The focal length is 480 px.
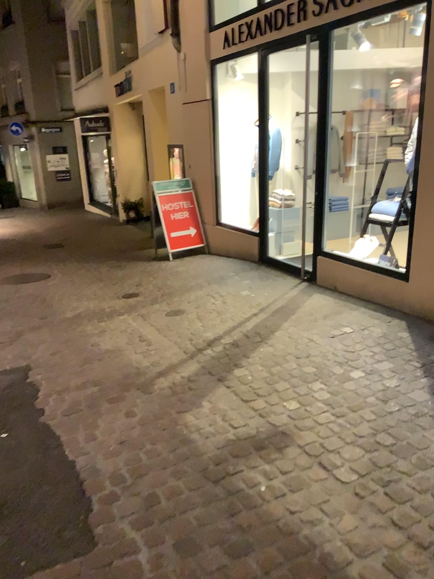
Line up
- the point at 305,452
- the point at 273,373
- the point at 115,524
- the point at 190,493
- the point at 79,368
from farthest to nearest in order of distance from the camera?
1. the point at 79,368
2. the point at 273,373
3. the point at 305,452
4. the point at 190,493
5. the point at 115,524

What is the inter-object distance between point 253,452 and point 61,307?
323 cm

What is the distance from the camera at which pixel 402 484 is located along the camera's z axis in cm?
204

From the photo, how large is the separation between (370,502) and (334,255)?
3.26 m

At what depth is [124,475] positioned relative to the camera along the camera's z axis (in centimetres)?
221

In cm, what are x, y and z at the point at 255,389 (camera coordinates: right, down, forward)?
(24, 66, 299)

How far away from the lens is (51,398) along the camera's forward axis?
301cm

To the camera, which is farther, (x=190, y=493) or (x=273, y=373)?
(x=273, y=373)

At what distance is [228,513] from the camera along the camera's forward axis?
76.4 inches

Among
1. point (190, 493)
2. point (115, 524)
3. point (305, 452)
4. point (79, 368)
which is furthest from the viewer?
point (79, 368)

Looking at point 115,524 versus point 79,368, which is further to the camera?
point 79,368

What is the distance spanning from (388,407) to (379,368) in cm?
51

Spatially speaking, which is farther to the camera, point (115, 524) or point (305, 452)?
point (305, 452)

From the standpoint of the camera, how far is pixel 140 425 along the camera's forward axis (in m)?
2.64

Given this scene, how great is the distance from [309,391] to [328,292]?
210 cm

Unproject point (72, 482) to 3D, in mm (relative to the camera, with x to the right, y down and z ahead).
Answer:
(-654, 903, 2186)

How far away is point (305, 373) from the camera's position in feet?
10.3

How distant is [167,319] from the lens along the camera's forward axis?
441 centimetres

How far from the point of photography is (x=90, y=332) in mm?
4188

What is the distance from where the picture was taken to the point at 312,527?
1844 mm

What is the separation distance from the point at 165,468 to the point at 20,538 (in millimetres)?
659

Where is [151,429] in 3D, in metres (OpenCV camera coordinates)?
(-0.35, 0.79, 2.59)

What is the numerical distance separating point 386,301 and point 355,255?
0.66 meters
